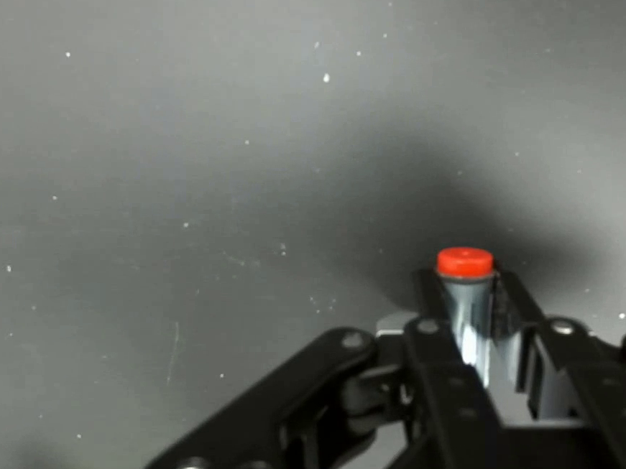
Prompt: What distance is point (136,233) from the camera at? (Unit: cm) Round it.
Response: 19 cm

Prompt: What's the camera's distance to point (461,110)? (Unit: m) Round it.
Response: 0.16 m

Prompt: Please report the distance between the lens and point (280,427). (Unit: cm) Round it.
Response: 9 cm

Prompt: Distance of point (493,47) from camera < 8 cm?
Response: no

